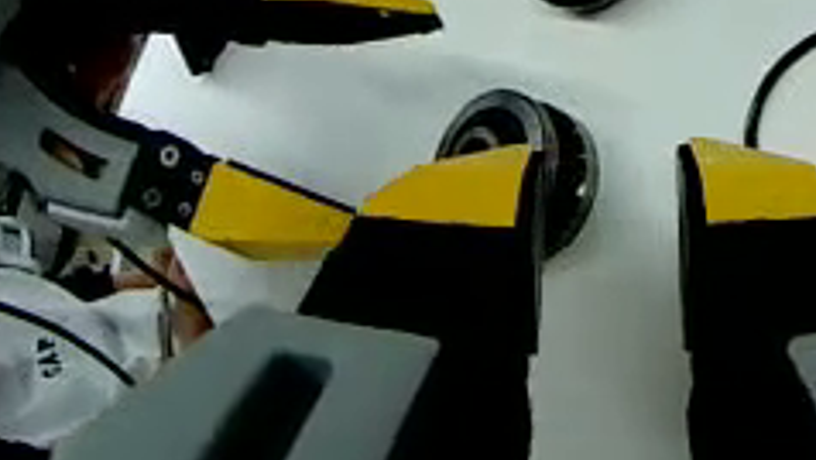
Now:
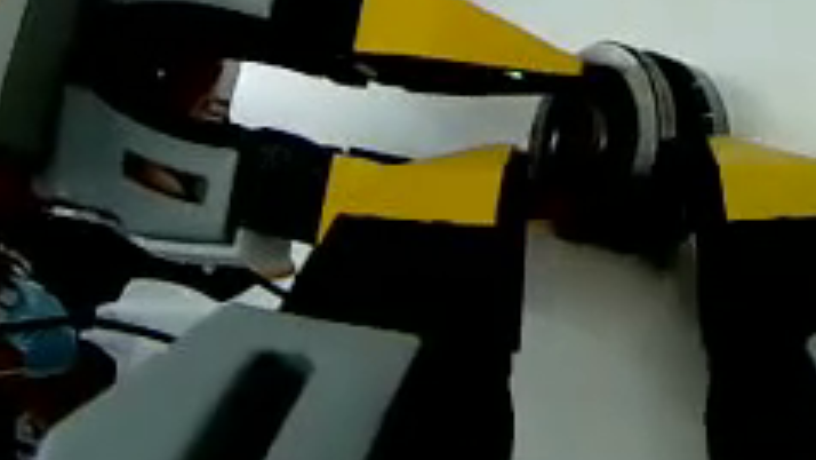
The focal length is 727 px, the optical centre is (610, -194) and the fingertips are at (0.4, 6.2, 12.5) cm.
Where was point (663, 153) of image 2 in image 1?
[546, 179]
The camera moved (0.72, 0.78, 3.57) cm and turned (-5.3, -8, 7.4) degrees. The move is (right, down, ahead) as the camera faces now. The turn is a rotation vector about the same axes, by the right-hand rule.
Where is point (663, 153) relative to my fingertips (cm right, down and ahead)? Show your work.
Same point in image 1: (546, 179)
Lens distortion: too large to triangulate
Depth ≈ 11.7 cm
Right of the camera ≈ 0.9 cm
Down from the camera ≈ 6.1 cm
From the fingertips = (right, down, depth) - fingertips = (0.9, 6.1, 11.7) - (0.4, 6.2, 12.5) = (0.5, -0.1, -0.8) cm
Between the fingers? yes
